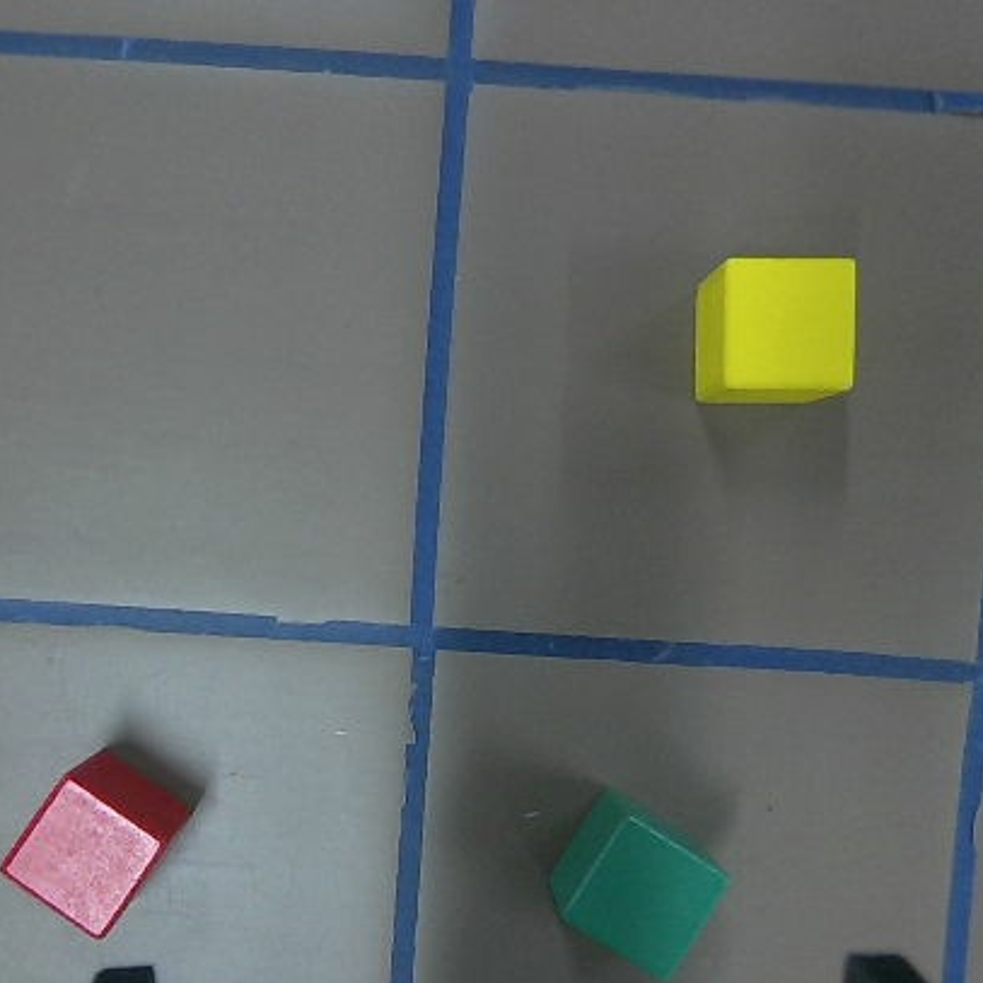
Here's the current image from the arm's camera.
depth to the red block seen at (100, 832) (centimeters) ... 43.3
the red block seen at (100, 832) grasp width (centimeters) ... 4.9
